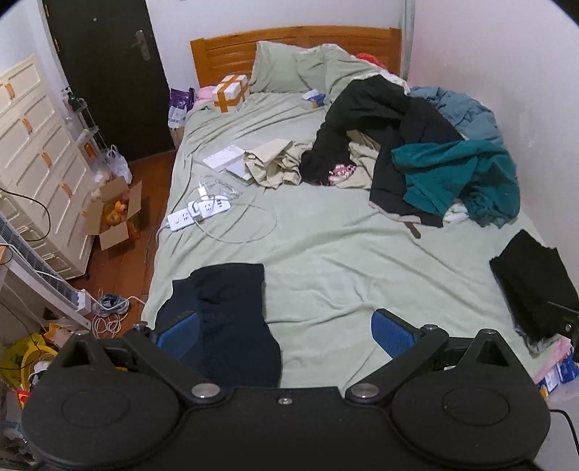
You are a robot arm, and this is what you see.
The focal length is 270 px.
The folded navy garment seen at (224, 319) and the beige cloth seen at (275, 163): which one is nearer to the camera?
the folded navy garment

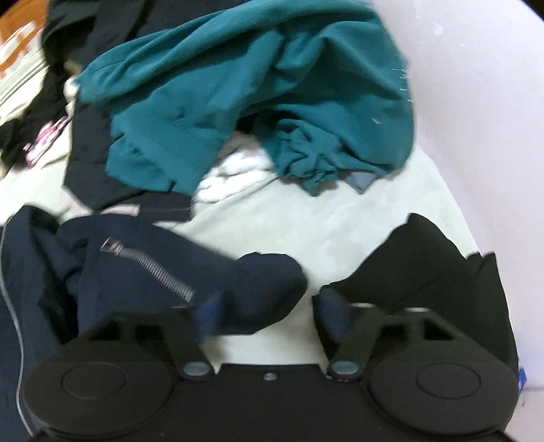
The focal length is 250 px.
The point at (431, 170) and the black garment seen at (432, 269): which one is nearer to the camera?
the black garment seen at (432, 269)

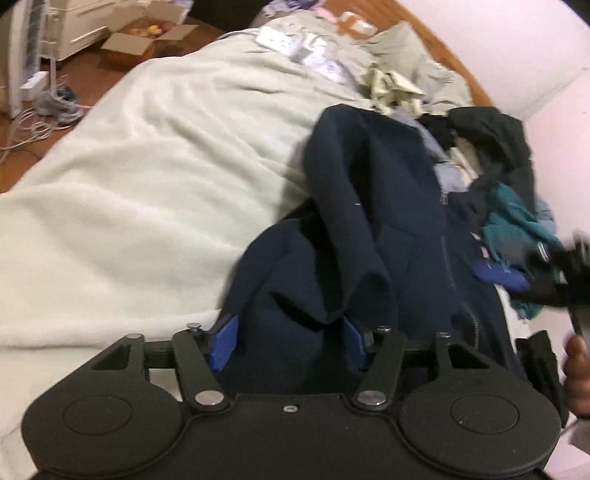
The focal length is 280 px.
The point at (180, 366) and the point at (309, 99): which one is nearer to the camera?
the point at (180, 366)

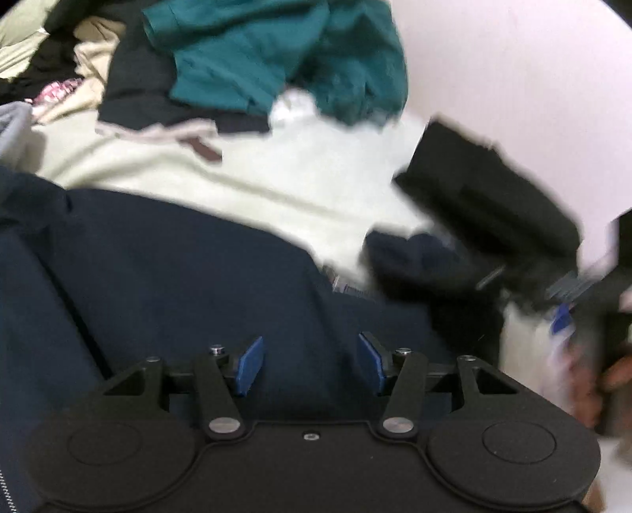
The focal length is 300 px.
The navy garment seen at (166, 276) and the pale green bed sheet seen at (277, 186): which one is nearer to the camera?
the navy garment

